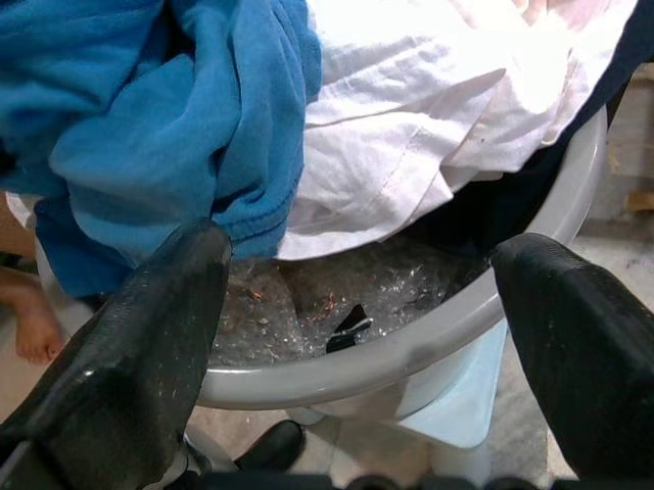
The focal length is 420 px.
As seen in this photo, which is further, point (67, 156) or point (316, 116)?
point (316, 116)

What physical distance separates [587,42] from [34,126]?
0.196m

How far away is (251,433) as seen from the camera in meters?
0.696

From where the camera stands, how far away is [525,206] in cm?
18.5

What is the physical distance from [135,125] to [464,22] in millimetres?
124

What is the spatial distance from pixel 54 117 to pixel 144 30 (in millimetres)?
37

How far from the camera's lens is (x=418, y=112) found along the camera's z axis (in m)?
0.158

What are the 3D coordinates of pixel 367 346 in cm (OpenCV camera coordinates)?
(1.4, 3.8, 14.7)

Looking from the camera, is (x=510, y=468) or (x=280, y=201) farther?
(x=510, y=468)

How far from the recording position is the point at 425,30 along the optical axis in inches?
6.02

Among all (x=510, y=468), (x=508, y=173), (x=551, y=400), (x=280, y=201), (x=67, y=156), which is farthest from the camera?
(x=510, y=468)

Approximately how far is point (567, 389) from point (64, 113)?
0.467 feet

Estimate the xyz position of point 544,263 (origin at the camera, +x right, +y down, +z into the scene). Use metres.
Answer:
(0.042, 0.004, 0.080)

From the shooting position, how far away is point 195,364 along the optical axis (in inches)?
3.11

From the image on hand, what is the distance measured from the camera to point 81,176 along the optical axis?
117mm

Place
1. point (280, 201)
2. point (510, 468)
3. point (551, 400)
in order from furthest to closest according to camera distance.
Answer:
1. point (510, 468)
2. point (280, 201)
3. point (551, 400)

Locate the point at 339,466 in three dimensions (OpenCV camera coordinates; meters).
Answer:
(0.017, 0.351, 0.639)

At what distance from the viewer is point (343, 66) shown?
0.158 metres

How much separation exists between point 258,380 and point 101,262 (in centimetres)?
9.8

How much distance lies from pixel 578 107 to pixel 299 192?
0.397 feet

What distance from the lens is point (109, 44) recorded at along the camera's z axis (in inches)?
4.69

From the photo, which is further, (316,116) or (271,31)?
(316,116)

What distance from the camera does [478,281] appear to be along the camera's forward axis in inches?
5.82
